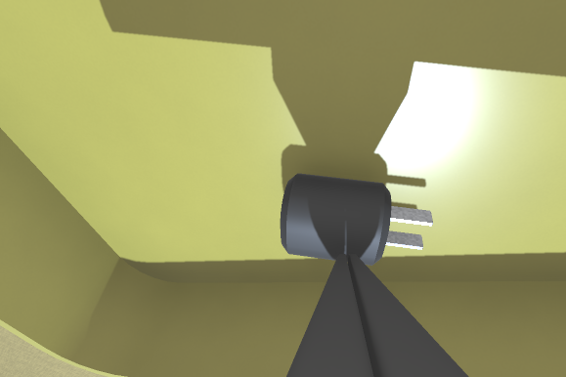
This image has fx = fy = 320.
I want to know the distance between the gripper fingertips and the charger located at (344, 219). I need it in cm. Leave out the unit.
2.0

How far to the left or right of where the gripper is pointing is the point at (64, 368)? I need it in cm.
left 30.1

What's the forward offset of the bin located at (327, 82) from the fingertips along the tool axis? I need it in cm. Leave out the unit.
1.1

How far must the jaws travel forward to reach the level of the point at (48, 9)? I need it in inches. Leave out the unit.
0.6

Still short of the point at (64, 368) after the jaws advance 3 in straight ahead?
Yep.

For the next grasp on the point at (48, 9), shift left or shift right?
left

